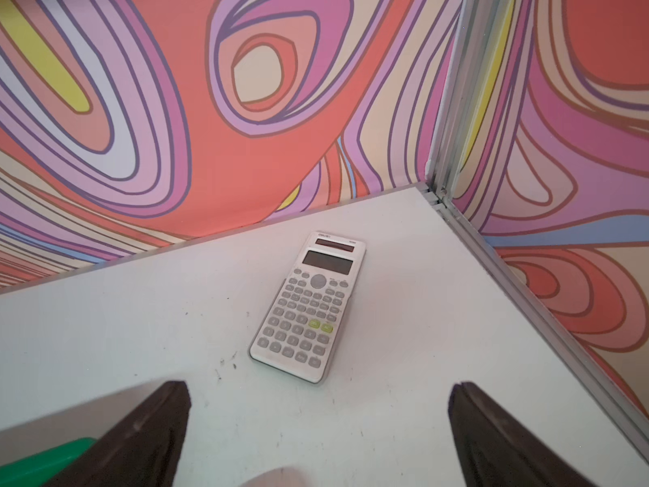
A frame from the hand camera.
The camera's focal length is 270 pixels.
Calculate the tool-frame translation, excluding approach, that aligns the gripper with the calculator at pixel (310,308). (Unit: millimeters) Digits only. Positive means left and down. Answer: (21, 104)
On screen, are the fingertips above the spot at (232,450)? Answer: yes
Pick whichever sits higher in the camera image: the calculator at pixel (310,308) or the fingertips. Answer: the calculator at pixel (310,308)
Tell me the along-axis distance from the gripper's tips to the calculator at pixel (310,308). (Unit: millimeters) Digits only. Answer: 174
